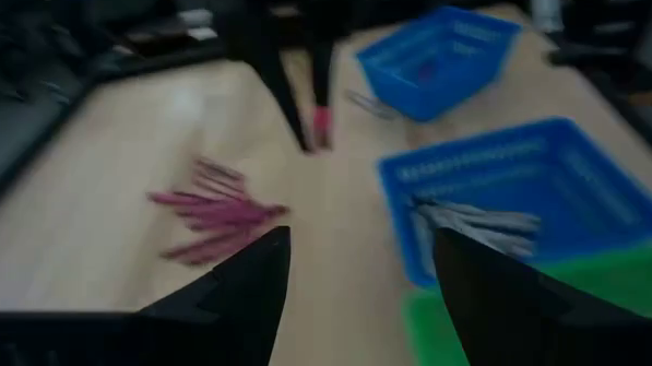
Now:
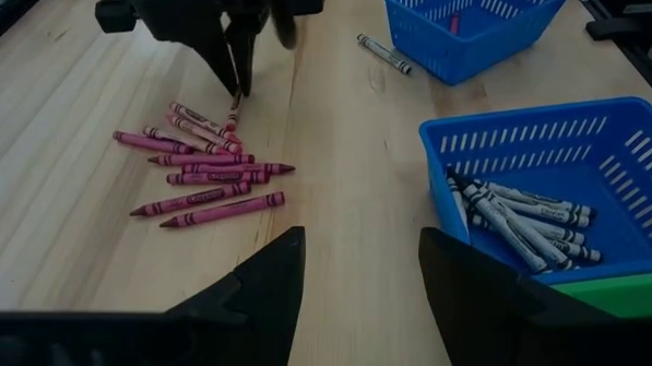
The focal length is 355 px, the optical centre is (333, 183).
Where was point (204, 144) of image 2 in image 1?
[218, 196]
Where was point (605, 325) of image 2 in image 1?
on the gripper
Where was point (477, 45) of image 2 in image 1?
[434, 88]
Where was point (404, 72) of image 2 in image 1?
[382, 117]
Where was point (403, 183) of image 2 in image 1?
[378, 210]
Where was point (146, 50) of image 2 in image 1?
[175, 124]
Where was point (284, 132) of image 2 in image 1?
[281, 179]
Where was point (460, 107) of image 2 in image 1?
[429, 141]
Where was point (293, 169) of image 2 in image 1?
[287, 209]
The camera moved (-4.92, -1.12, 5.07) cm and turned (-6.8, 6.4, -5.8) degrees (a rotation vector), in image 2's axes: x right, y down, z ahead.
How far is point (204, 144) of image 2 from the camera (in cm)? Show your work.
Same point in image 1: (218, 196)
Lens distortion: small
Without the rotation = (218, 196) rotated by (6.8, -6.4, 5.8) degrees = (173, 139)
Parallax in x = 173 − 204 = -31 px
Pixels from centre = 173 − 333 = -160 px
Depth = (focal length × move right − pixels from centre × move ahead) ÷ parallax = (355 × (-4.92) − (-160) × 5.07) ÷ (-31) = (-1746.6 − (-811.2)) ÷ (-31) = -935.4 ÷ (-31) = 30.2 cm
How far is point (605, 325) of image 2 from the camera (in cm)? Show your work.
Same point in image 1: it moves with the camera, so can't triangulate
Depth by eye ≈ 4.4 cm
